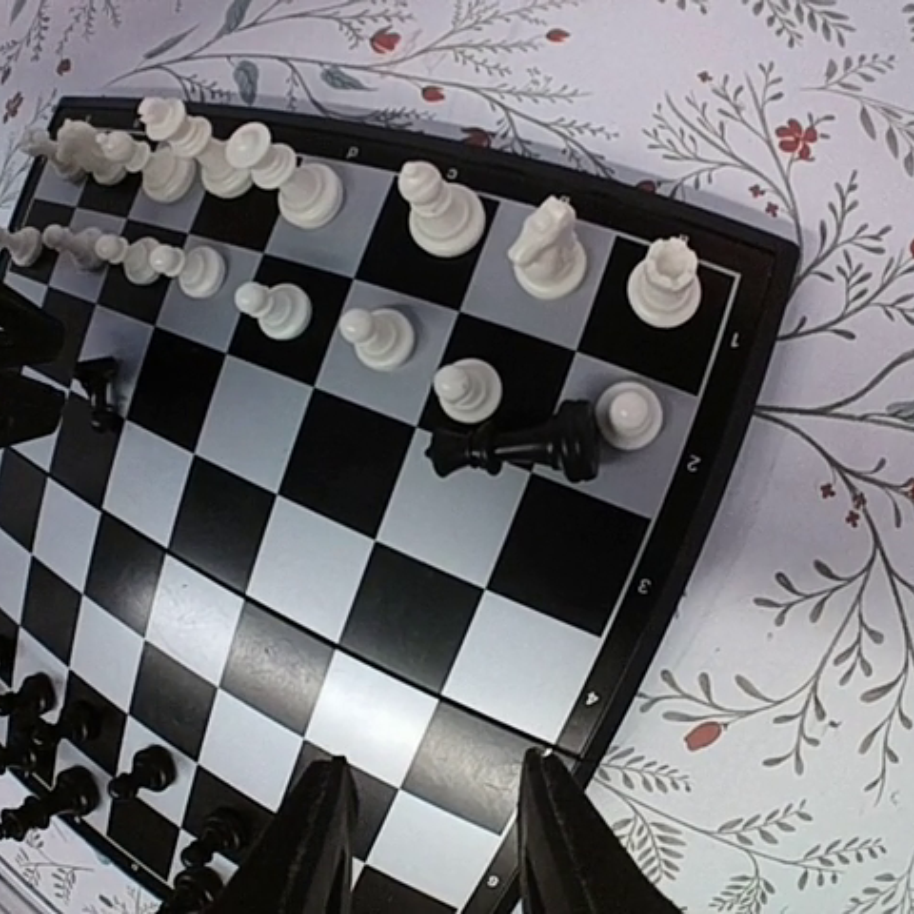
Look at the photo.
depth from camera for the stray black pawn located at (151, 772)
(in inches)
7.3 inches.
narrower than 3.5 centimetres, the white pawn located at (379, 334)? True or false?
True.
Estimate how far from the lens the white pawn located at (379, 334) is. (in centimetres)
15.7 centimetres.
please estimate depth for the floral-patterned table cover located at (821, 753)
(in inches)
5.8 inches.
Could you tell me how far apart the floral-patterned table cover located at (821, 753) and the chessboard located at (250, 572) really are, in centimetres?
17.3 centimetres.
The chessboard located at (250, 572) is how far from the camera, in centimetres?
18.0 centimetres.
